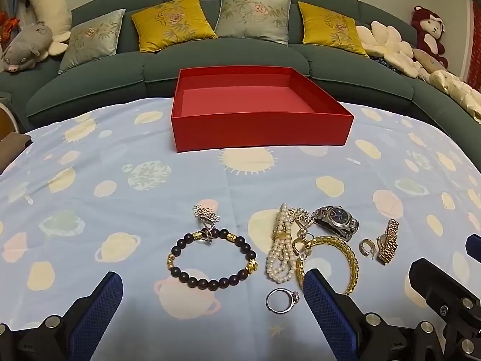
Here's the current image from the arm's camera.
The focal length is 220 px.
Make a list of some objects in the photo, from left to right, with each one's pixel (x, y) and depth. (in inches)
1. red box: [222, 107]; 14.0 in
2. pearl bracelet: [280, 262]; 6.8 in
3. silver ring: [294, 297]; 6.0 in
4. gold bangle: [335, 241]; 7.0 in
5. silver wristwatch: [337, 220]; 7.0 in

